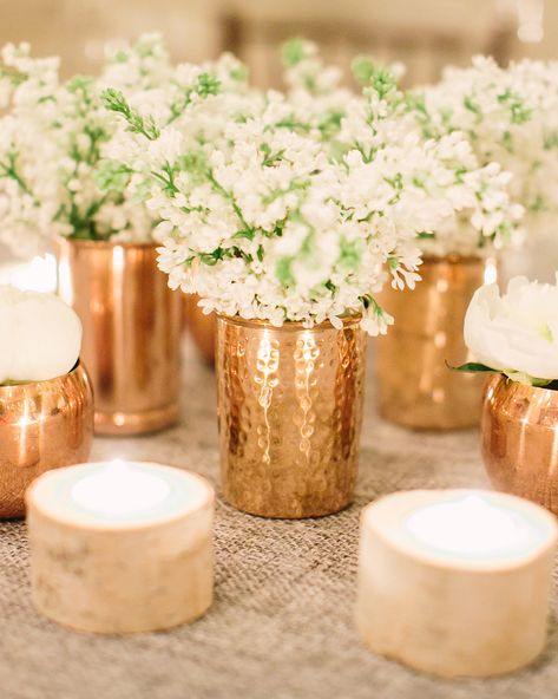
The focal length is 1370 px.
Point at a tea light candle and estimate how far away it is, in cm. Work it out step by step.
Position in the image: (120, 547)
Edges: (31, 537), (210, 554)
Size in pixels = sqrt((210 - 31)^2 + (554 - 537)^2) = 180 px
Real size ≈ 7.6 cm
Depth = focal length * real size / size in pixels = 1370 * 7.6 / 180 = 57.8 cm
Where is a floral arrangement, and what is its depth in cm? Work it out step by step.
Position in the image: (296, 196)
Edges: (126, 185), (484, 207)
Size in pixels = sqrt((484 - 126)^2 + (207 - 185)^2) = 359 px
Real size ≈ 16.8 cm
Depth = focal length * real size / size in pixels = 1370 * 16.8 / 359 = 64.1 cm
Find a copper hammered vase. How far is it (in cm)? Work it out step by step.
Position in the image: (290, 416)
Edges: (288, 324), (290, 517)
Size in pixels = sqrt((290 - 288)^2 + (517 - 324)^2) = 193 px
Real size ≈ 9.8 cm
Depth = focal length * real size / size in pixels = 1370 * 9.8 / 193 = 69.6 cm
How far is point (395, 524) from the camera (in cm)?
57.4
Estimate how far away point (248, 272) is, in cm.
64.9
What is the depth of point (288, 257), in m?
0.59
